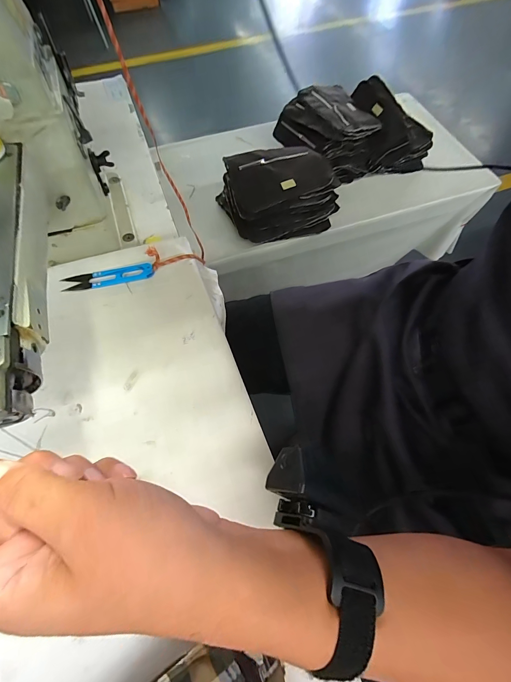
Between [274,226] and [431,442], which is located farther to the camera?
[274,226]

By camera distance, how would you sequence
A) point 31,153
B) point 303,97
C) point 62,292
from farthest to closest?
point 303,97, point 62,292, point 31,153

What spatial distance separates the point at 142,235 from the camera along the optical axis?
42.6cm

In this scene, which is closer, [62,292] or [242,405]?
[242,405]

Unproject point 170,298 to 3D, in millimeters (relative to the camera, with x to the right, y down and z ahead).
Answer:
(-96, -47, 352)

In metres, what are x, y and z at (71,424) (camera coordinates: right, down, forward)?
(-0.169, 0.077, 0.287)

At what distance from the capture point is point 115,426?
0.288 m

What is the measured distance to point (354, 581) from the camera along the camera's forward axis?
15.9 centimetres

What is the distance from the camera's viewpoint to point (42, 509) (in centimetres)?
12.5

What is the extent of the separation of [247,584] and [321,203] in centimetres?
67.3

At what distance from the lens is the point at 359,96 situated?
2.573ft

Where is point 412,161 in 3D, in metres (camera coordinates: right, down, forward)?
(0.396, -0.455, 0.811)

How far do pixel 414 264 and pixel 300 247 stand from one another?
0.304 m

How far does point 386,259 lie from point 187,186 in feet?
1.925

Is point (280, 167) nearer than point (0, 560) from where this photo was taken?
No

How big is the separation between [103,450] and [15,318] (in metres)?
0.142

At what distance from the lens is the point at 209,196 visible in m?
0.781

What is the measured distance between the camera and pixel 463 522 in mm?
348

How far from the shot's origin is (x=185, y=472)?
0.870ft

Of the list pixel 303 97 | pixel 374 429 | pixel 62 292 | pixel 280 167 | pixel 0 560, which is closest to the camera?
pixel 0 560

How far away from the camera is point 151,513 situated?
131mm

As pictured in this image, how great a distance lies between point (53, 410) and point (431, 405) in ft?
1.363

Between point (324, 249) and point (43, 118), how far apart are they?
2.010 feet
